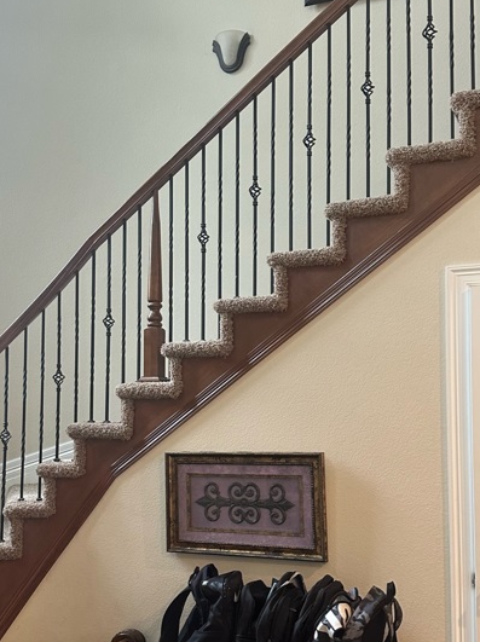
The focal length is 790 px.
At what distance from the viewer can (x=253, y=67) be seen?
478 cm

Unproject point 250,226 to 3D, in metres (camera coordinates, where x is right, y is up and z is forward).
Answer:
(0.06, 0.54, 4.59)

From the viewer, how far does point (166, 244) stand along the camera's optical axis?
480 centimetres

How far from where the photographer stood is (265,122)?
4.76 metres

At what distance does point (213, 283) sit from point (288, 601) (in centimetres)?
225

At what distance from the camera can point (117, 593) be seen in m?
3.38

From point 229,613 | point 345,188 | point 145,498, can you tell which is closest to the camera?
point 229,613

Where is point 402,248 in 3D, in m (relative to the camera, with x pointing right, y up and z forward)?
(0.63, 0.28, 3.11)

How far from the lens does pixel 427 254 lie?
10.1 feet

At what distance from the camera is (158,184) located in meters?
3.54

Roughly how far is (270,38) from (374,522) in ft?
9.98

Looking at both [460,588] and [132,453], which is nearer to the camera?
[460,588]

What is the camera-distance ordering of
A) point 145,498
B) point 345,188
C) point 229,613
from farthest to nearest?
point 345,188
point 145,498
point 229,613

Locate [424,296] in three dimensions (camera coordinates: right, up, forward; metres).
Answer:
(0.71, 0.09, 3.06)

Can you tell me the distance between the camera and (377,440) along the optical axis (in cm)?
306

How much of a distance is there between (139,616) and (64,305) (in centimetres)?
209

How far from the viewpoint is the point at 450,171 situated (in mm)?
3080

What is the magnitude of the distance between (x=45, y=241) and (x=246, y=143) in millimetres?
1367

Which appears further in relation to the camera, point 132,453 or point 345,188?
point 345,188

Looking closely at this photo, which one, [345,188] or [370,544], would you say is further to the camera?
[345,188]

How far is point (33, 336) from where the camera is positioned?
4663mm

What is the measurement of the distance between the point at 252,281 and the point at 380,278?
5.14 ft

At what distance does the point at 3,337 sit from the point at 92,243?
58cm
